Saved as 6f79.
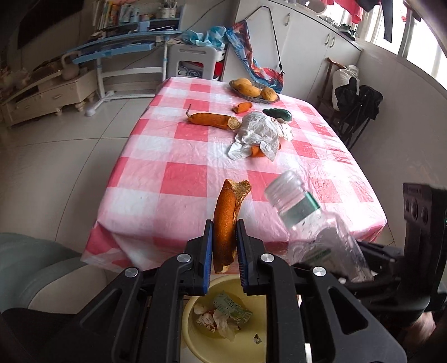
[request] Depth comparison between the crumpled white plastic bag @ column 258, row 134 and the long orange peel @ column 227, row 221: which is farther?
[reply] the crumpled white plastic bag
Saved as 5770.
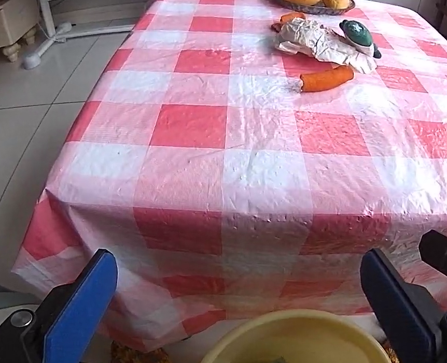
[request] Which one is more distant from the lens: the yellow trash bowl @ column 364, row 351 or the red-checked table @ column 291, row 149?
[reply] the yellow trash bowl
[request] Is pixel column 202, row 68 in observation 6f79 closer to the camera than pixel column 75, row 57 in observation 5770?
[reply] yep
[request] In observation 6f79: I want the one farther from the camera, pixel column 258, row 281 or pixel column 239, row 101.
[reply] pixel column 239, row 101
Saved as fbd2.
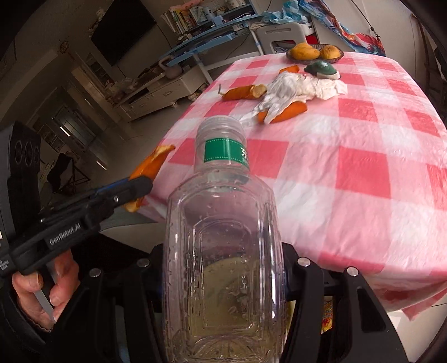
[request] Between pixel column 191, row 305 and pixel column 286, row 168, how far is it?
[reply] 13.8 cm
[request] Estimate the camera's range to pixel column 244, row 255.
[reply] 7.6 cm
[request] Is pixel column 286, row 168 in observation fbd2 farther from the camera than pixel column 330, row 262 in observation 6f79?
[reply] yep
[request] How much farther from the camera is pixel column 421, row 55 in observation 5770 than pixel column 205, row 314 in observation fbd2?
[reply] 29.3 cm
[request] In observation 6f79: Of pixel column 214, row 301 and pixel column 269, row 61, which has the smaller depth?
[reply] pixel column 214, row 301
